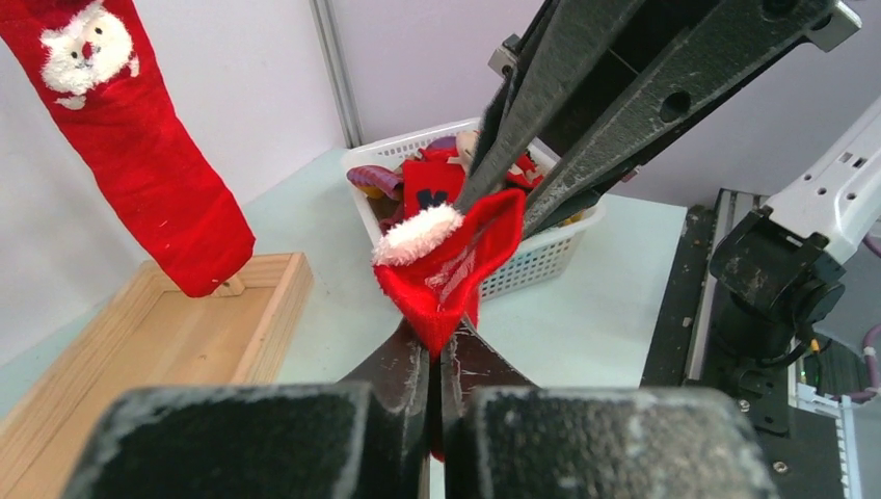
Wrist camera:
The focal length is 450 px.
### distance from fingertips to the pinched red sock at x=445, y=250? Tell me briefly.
Straight-line range from the fingertips to the pinched red sock at x=445, y=250: 1.2 inches.

